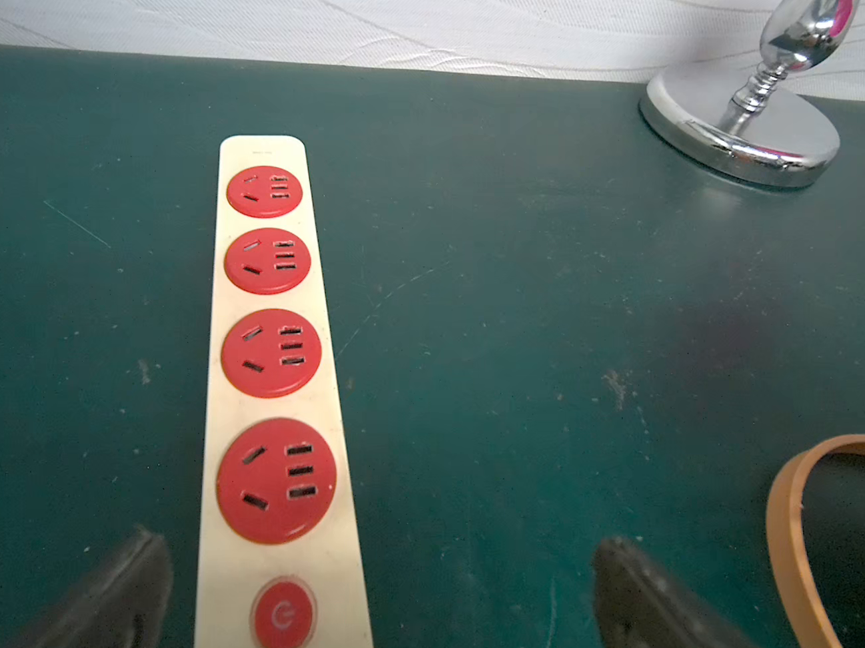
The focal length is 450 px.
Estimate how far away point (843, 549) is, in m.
0.173
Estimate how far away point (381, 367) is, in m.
0.199
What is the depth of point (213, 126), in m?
0.296
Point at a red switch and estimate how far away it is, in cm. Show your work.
Position in the image: (283, 611)
Edge pixels: (252, 616), (314, 616)
Apparent size = 314 - 252 = 62 px
Actual size: about 1.5 cm
Distance = focal length * actual size / apparent size = 450 * 1.5 / 62 = 10.9 cm
